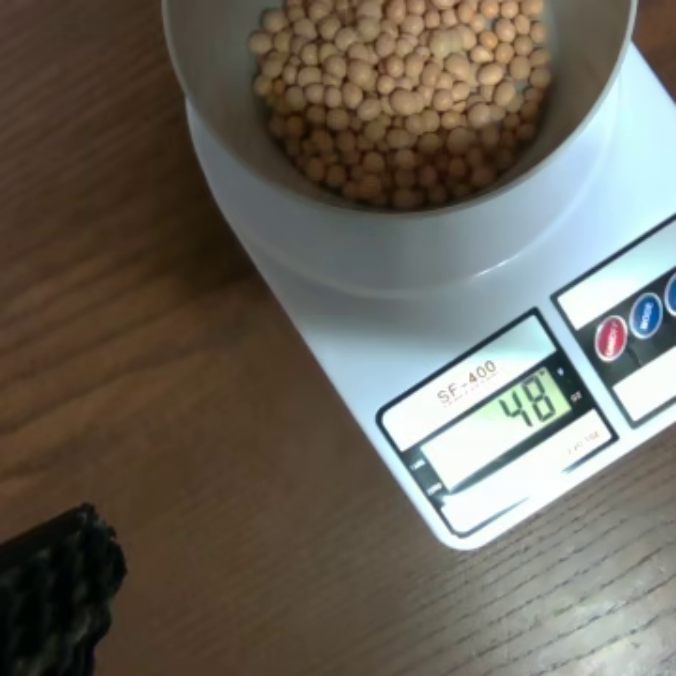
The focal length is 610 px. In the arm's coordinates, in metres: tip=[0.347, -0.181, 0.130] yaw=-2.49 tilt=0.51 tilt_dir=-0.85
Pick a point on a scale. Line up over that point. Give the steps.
Scale: at (661, 153)
Going straight down, the gripper lands at: (423, 454)
Offset right in the image ≈ 0.082 m
Offset up in the image ≈ 0.104 m
Image right, in the arm's axes = (cos(yaw), sin(yaw)) = (cos(-2.49), sin(-2.49)) = (-0.795, -0.606)
Image up, in the arm's axes = (-sin(yaw), cos(yaw)) = (0.606, -0.795)
Move = offset right · image right + offset up · image up = 0.082 · (-0.795, -0.606) + 0.104 · (0.606, -0.795) = (-0.002, -0.132) m
Target = tip + move = (0.347, -0.181) + (-0.002, -0.132) = (0.345, -0.313) m
Distance to move = √((-0.002)² + (-0.132)²) = 0.132 m
Lined up to begin with (within 0.02 m)? 0.132 ≥ 0.02, so no
